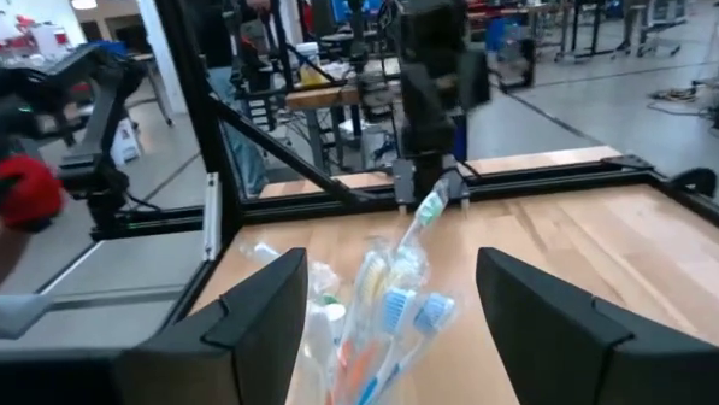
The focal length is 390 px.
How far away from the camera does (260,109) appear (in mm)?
1965

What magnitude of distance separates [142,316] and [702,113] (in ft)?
14.390

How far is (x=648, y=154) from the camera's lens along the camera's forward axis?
272.7 centimetres

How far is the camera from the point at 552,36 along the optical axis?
18.398ft

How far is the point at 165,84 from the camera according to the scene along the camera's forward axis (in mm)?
5196

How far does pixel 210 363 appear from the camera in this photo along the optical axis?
51 mm

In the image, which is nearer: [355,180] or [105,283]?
[355,180]

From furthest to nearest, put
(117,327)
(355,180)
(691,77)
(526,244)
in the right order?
(691,77) > (117,327) > (355,180) > (526,244)

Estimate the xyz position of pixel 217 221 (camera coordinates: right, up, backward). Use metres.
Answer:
(-0.234, -0.031, -0.644)

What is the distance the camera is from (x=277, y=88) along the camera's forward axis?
6.479 ft

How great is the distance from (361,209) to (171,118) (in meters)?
5.420

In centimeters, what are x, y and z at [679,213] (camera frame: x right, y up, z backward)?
(46.1, -1.7, -55.5)

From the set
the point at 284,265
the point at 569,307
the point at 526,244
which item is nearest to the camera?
the point at 569,307

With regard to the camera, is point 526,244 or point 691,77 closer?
point 526,244

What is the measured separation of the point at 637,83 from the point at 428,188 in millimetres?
4836

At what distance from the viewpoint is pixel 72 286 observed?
2.149 m

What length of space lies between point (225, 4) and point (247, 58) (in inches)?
10.46

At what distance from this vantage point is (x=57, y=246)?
261.2 centimetres

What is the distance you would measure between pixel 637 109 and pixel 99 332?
14.524 feet

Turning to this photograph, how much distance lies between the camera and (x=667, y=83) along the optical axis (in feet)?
13.514

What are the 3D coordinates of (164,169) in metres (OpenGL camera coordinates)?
(-1.839, 0.313, -3.665)

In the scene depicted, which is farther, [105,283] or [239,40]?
[105,283]

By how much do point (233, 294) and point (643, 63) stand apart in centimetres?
638.0
